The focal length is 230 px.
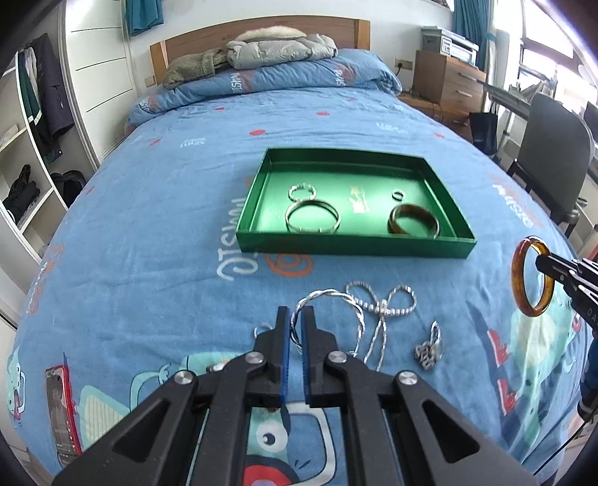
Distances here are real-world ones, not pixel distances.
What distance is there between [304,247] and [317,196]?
0.363 ft

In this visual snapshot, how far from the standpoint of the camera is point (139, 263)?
27.0cm

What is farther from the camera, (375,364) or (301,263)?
(301,263)

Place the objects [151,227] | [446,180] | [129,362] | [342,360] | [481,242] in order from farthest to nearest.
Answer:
[446,180] → [151,227] → [481,242] → [129,362] → [342,360]

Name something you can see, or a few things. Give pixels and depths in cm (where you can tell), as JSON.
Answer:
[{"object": "tray", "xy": [352, 247], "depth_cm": 25.2}, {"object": "light twisted silver bracelet", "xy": [328, 317]}, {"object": "bed", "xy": [149, 231], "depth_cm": 31.0}]

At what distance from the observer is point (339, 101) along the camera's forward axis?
30.06 inches

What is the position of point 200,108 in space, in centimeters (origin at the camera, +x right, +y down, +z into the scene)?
(-42.7, -64.3, 82.2)

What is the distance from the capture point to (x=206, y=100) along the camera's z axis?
94.7 cm

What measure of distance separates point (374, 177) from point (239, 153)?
11.21 inches

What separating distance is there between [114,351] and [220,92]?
3.954 ft

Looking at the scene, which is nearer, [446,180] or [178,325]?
[178,325]

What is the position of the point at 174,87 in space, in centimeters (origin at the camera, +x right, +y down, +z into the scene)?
(-64.2, -87.2, 85.5)

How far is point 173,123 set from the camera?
2.394ft

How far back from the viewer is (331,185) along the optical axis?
35.3 centimetres

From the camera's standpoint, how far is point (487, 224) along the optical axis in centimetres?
29.4

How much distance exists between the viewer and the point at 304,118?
606mm

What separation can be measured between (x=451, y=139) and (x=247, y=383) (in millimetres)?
838

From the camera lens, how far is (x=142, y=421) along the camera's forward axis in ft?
0.13
